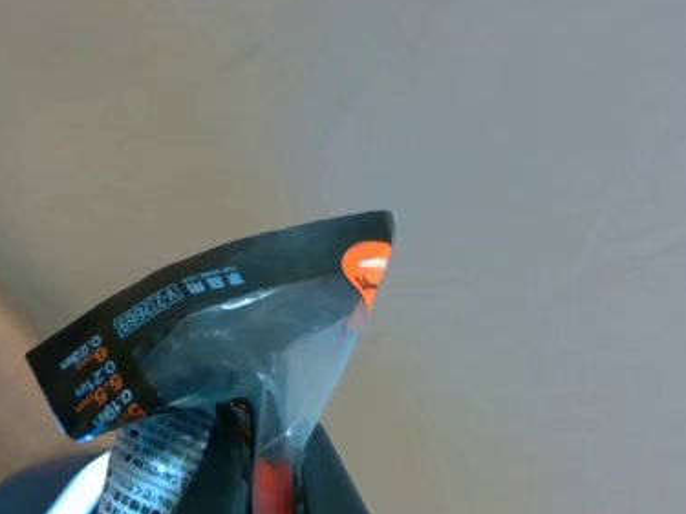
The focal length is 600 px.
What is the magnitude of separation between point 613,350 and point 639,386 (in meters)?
0.023

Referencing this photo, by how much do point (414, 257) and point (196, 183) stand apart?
3.73 inches

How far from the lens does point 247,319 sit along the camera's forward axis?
0.299 feet

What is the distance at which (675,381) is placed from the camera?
0.854 ft

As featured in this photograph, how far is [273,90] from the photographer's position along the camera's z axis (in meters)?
0.217

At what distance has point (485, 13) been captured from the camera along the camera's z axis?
194mm

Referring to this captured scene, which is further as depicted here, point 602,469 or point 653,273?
point 602,469

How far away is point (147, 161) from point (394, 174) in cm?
10.2

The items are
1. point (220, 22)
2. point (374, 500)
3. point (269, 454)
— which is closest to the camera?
point (269, 454)

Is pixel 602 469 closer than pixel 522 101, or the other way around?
pixel 522 101

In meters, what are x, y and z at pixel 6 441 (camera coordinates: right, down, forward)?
(-0.145, 0.080, 0.242)

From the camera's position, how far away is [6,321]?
0.262 meters

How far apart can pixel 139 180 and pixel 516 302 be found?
0.541 feet

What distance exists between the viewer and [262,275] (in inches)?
3.64

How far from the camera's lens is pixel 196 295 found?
93 millimetres

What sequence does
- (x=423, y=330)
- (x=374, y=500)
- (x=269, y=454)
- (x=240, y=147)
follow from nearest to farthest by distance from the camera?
(x=269, y=454)
(x=240, y=147)
(x=423, y=330)
(x=374, y=500)

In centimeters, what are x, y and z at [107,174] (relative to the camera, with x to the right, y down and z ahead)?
(-10.2, -3.6, 24.6)

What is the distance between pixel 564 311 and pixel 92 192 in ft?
0.675

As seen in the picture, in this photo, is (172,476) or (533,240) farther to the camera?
(533,240)

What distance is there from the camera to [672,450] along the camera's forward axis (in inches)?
11.06

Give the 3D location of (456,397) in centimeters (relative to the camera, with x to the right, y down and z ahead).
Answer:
(5.2, 6.5, 28.4)

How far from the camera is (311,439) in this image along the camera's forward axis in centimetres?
8.4

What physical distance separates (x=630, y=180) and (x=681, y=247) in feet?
0.112
